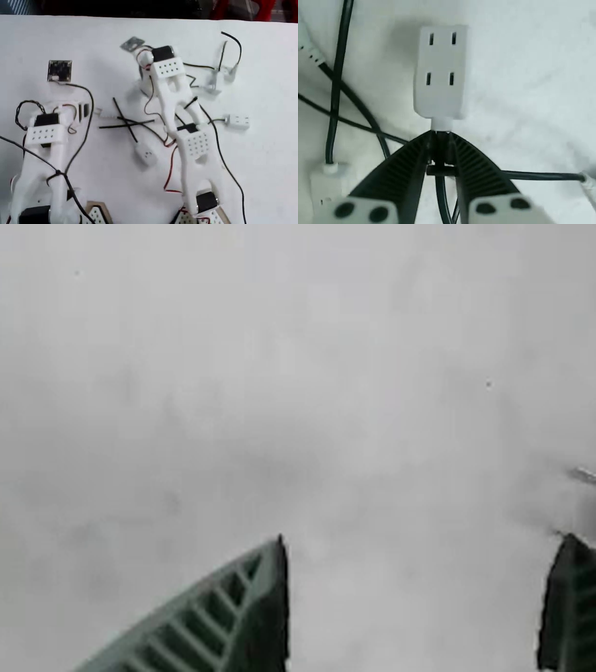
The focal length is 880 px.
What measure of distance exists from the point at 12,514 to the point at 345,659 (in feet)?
0.261

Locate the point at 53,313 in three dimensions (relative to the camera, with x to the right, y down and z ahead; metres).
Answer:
(-0.056, -0.031, 0.205)

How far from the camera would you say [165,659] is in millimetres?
101

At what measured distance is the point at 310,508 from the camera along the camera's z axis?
19.2 cm

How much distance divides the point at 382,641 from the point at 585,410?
2.59 inches

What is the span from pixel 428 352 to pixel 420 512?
0.036 m

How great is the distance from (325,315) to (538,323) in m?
0.047

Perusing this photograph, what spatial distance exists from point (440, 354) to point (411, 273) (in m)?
0.020

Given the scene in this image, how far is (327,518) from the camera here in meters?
0.192

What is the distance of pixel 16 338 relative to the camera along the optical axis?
0.205 m

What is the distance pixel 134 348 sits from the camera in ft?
0.661

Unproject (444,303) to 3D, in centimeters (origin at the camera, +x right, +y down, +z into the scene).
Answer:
(3.3, -3.2, 19.5)

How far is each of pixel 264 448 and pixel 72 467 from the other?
4.3 cm

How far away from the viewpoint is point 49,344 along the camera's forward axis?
204mm

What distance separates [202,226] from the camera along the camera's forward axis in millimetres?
204

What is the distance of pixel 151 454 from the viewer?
0.198 m

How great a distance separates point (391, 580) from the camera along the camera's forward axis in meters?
0.188

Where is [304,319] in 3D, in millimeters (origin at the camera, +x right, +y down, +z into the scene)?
(1, -29, 198)
